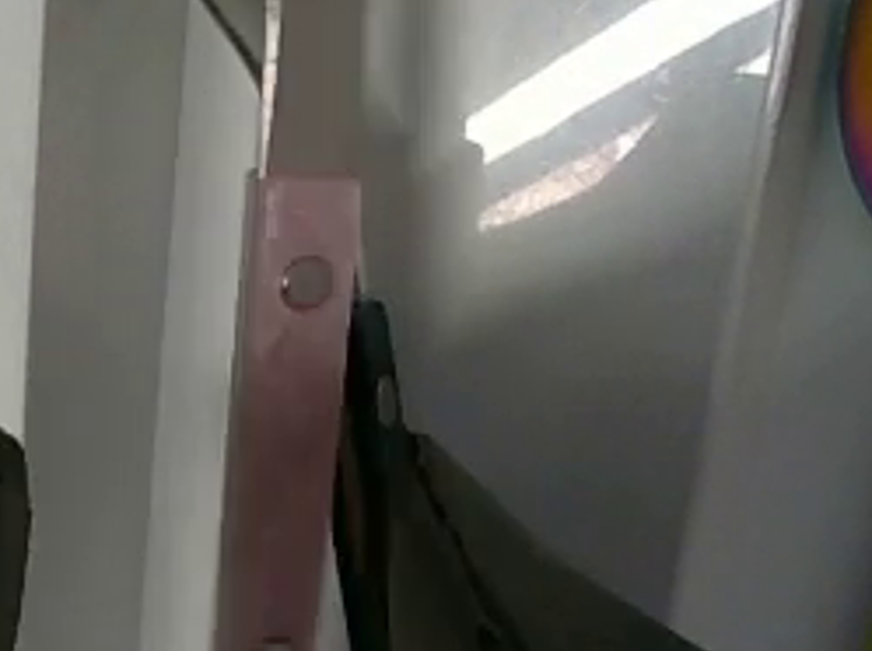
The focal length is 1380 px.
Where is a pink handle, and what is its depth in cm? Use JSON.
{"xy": [299, 285], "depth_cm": 15.7}
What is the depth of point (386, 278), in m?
0.174
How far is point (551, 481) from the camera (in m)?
0.169
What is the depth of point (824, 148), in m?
0.146
